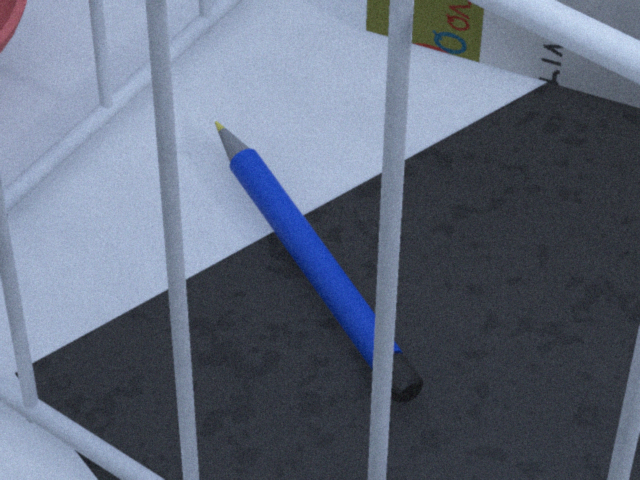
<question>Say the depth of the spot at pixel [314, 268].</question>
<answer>Approx. 54.2 cm</answer>
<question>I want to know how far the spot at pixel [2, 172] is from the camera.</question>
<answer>Approx. 57.6 cm</answer>
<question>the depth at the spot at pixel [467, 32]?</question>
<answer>Approx. 59.6 cm</answer>
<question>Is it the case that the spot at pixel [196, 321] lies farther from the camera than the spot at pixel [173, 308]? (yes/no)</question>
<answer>Yes</answer>
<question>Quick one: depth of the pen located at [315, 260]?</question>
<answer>Approx. 54.3 cm</answer>
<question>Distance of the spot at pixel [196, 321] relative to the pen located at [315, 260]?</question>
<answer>Approx. 3.6 cm</answer>
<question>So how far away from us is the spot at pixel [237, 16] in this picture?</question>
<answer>Approx. 61.8 cm</answer>
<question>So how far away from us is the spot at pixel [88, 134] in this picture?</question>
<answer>Approx. 57.8 cm</answer>
